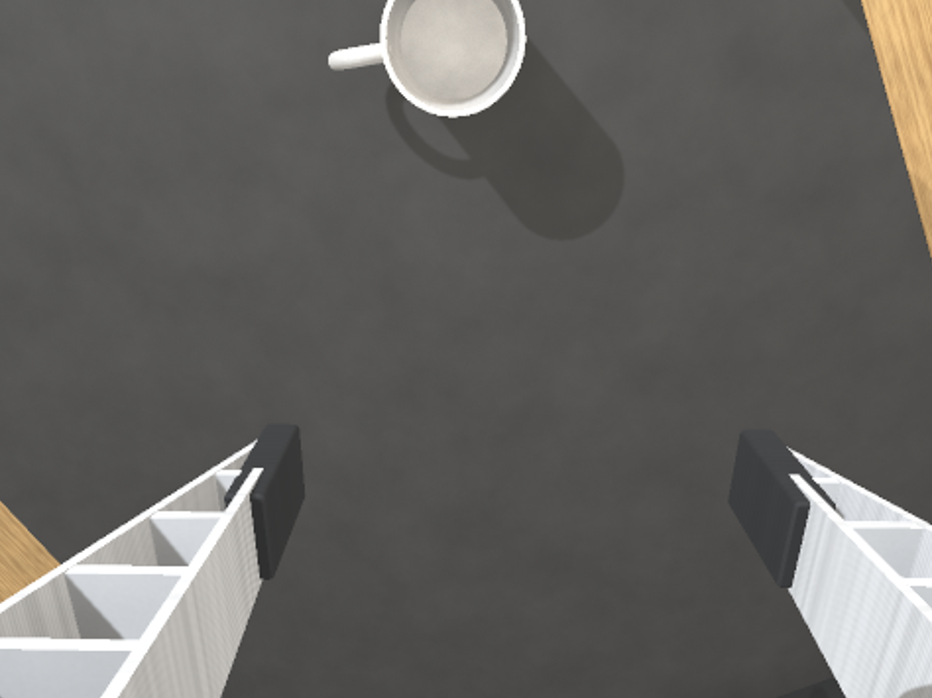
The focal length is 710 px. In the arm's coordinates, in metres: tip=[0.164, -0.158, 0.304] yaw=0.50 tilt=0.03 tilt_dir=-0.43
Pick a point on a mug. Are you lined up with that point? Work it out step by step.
Mug: at (447, 38)
Going straight down, the gripper lands at: (473, 166)
Error right in the image ≈ -0.018 m
Error up in the image ≈ 0.083 m
Image right, in the arm's axes = (cos(yaw), sin(yaw)) = (cos(0.50), sin(0.50)) = (0.878, 0.479)
Image up, in the arm's axes = (-sin(yaw), cos(yaw)) = (-0.479, 0.878)
Move = error right * image right + error up * image up = -0.018 * (0.878, 0.479) + 0.083 * (-0.479, 0.878) = (-0.056, 0.064) m
Target = tip + move = (0.164, -0.158) + (-0.056, 0.064) = (0.108, -0.094) m
Distance to move = sqrt((-0.056)^2 + 0.064^2) = 0.085 m
Lined up (within 0.02 m)? 0.085 >= 0.02, so no
